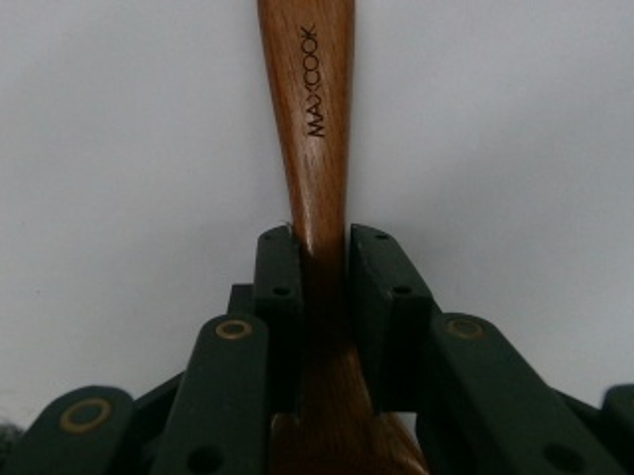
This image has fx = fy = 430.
Camera-wise, point <228, 359> or the wooden spoon near <317, 119>, which is closer?
Answer:
It looks like point <228, 359> is nearer.
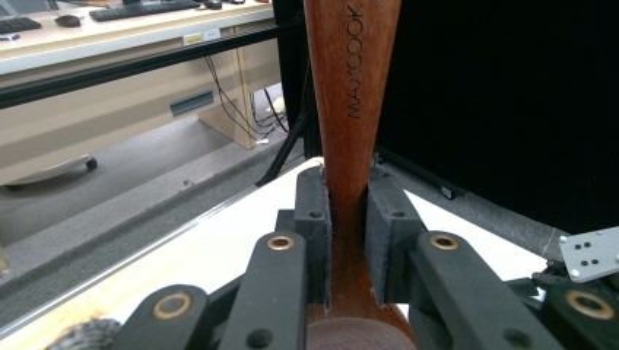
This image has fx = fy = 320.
Camera-wise, point <248, 161> or the reddish-brown handle near <351, 88>, which is closer?
Answer:
It looks like the reddish-brown handle near <351, 88> is nearer.
